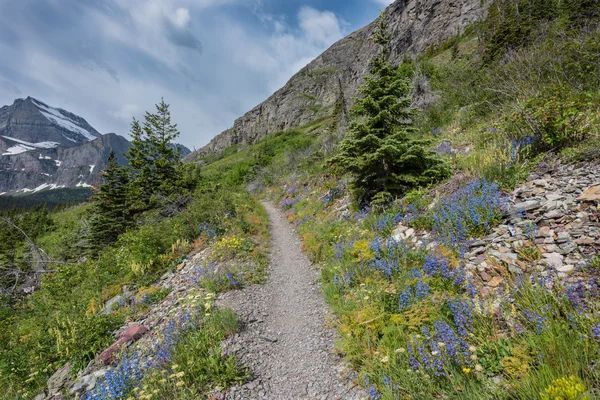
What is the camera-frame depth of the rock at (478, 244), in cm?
471.9
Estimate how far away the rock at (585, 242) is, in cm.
354.9
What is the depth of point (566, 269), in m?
3.406
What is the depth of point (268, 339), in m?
5.150
